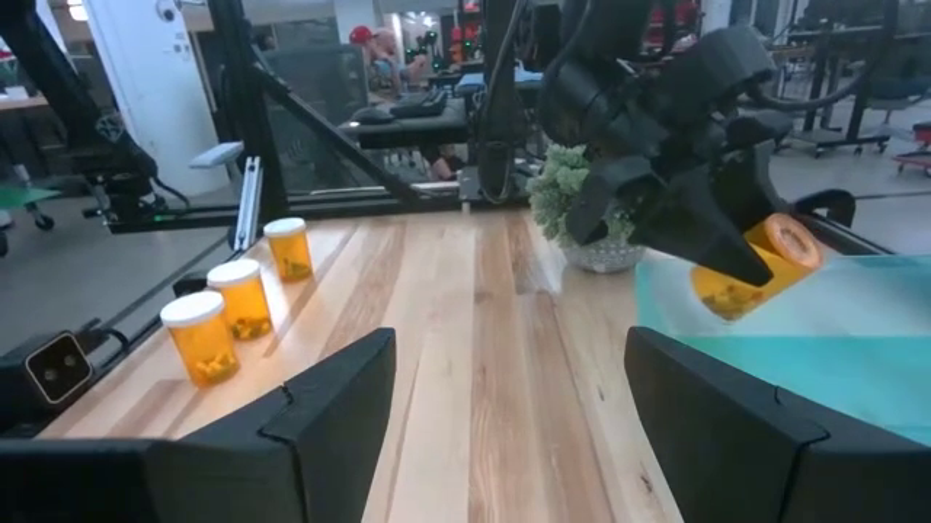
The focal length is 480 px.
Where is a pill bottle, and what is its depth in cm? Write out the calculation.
Location: (192, 314)
Edge pixels: (187, 295), (216, 382)
Span in pixels = √((216 - 187)² + (382 - 295)²) = 92 px
Actual span ≈ 7.4 cm
Depth = focal length × actual span / span in pixels = 480 × 7.4 / 92 = 38.6 cm
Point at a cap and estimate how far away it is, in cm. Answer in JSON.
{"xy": [282, 227], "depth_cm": 55.0}
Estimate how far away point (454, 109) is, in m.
1.256
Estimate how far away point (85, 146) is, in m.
0.689
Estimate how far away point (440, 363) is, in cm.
39.1
